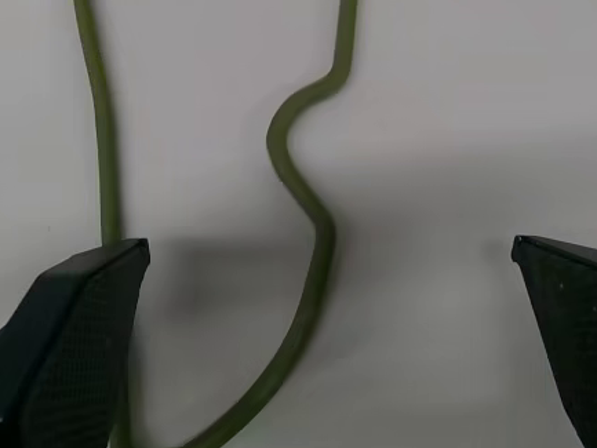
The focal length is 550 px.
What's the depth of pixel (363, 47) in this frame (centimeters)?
Around 12.5 cm
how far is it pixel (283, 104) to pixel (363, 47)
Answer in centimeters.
Around 2.4 cm
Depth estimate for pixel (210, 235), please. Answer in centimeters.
Around 11.4 cm
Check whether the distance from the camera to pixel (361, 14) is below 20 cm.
Yes
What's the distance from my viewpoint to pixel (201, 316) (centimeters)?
Around 11.0 cm
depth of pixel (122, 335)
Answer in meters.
Around 0.086 m
